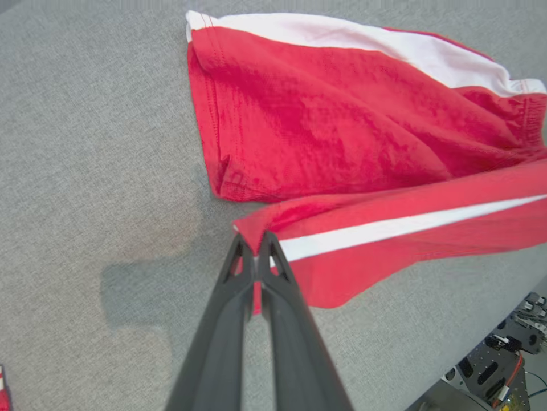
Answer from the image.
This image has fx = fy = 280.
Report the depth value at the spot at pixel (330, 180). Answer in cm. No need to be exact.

22

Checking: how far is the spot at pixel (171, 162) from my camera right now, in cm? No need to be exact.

21

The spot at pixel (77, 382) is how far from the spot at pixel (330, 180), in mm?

235

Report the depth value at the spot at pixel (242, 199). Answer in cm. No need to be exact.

21

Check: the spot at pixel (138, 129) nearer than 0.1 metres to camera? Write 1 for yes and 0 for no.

0

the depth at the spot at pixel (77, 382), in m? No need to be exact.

0.19

